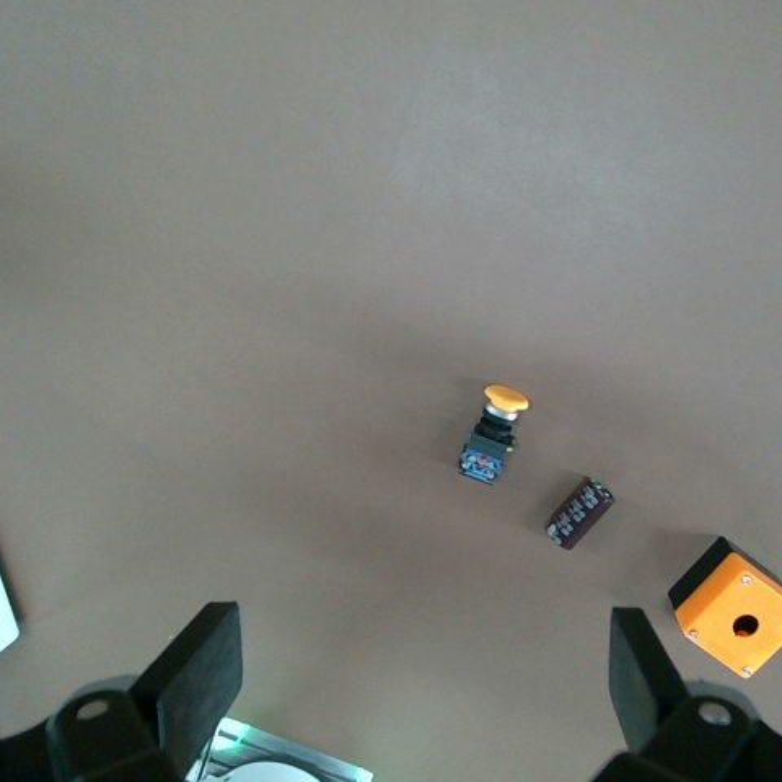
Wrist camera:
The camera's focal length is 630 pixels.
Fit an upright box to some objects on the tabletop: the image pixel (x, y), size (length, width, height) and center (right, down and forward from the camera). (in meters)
black terminal block: [587, 504], [0.066, 0.028, 0.029], [0.164, 0.106, 0.542] m

